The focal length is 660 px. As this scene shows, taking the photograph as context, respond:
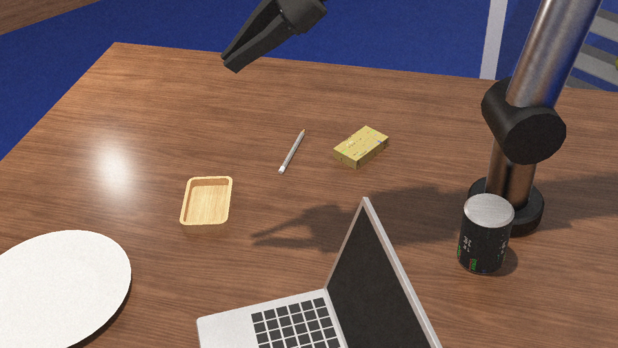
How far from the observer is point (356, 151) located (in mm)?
1242

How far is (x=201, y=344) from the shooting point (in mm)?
940

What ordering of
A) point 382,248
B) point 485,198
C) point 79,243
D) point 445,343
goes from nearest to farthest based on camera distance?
point 382,248 → point 445,343 → point 485,198 → point 79,243

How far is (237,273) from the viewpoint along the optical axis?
105.6 centimetres

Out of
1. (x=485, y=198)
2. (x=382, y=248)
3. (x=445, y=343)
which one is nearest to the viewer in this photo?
(x=382, y=248)

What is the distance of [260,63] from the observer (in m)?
1.54

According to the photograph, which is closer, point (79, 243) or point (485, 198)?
point (485, 198)

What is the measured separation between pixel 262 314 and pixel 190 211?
0.28 m

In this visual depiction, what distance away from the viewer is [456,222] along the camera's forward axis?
112.1 centimetres

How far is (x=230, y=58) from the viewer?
34.11 inches

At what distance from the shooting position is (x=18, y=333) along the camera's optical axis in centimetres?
97.5

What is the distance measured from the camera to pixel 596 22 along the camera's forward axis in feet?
7.65

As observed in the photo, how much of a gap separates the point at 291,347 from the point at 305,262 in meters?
0.17

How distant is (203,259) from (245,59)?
14.62 inches

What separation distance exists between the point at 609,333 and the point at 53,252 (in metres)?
0.87

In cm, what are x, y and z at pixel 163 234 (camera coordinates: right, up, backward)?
(-24.9, -10.4, -112.9)

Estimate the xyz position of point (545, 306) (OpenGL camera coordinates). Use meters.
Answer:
(0.352, -0.197, -0.980)

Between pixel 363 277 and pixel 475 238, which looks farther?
pixel 475 238

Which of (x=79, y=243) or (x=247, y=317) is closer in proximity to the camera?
(x=247, y=317)

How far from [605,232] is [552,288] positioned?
0.17 metres

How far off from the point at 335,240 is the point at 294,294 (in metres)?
0.13

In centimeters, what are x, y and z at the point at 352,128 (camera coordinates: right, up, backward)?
(8.8, 9.2, -133.6)

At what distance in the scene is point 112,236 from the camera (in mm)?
1131
